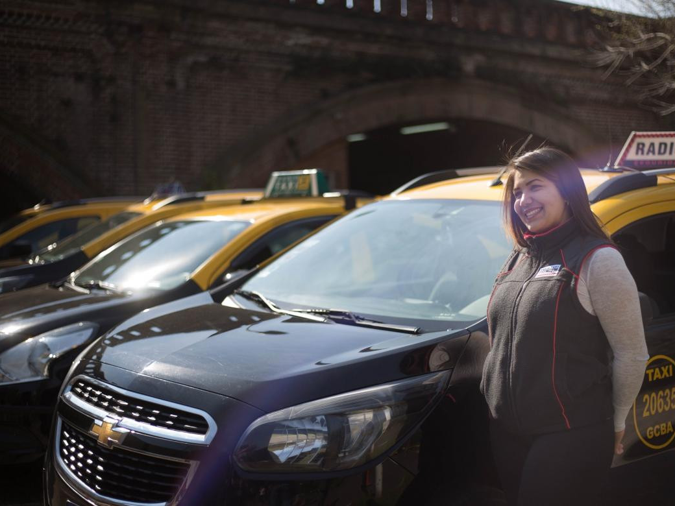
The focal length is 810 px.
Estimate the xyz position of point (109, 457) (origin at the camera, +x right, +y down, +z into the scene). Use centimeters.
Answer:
(-76, 68, 271)

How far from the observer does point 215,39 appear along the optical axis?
1547 cm

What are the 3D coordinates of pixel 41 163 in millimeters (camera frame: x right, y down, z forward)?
(-5117, -1553, 14032)

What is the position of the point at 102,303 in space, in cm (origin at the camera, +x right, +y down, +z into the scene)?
(-139, 30, 478)

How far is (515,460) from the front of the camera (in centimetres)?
250

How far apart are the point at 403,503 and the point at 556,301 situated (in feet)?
2.53

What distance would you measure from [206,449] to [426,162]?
22.6m

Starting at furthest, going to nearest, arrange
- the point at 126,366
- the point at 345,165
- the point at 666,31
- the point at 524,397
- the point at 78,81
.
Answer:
the point at 345,165, the point at 78,81, the point at 666,31, the point at 126,366, the point at 524,397

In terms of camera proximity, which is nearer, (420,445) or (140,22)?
(420,445)

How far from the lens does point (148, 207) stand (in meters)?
8.75

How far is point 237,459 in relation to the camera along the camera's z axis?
239 cm

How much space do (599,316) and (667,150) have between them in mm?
2532

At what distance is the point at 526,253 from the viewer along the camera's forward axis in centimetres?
265

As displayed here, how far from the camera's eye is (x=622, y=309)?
7.76ft

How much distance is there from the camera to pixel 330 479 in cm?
238

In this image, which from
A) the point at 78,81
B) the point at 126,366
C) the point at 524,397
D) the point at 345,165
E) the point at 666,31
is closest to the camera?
the point at 524,397

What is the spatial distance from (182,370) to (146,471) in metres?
0.35

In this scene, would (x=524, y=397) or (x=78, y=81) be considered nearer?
(x=524, y=397)

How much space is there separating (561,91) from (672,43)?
11.3 m

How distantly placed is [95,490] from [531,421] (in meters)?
1.46

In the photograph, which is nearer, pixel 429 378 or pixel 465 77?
pixel 429 378

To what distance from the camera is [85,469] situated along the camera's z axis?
9.22ft

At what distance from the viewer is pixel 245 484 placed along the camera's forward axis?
2.38m
